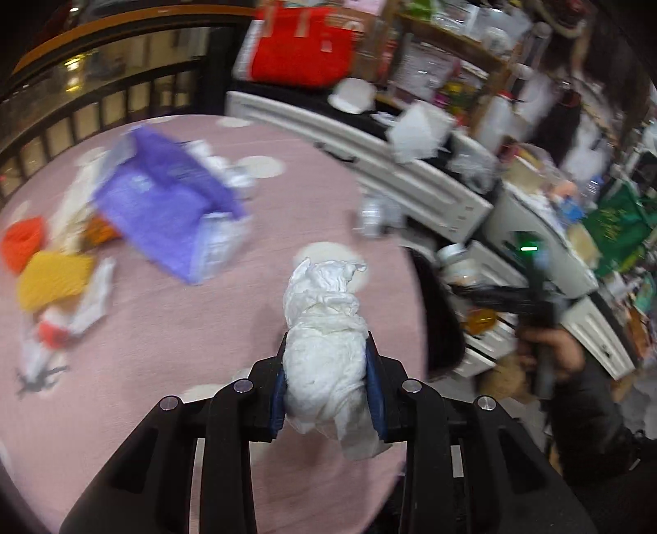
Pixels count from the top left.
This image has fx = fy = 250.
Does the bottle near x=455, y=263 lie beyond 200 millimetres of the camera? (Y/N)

Y

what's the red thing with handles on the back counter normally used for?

carrying belongings

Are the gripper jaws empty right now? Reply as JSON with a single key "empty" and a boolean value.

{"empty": false}

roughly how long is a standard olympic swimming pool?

50 metres

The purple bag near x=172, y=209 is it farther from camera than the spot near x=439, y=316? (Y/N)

N

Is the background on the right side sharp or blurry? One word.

blurry

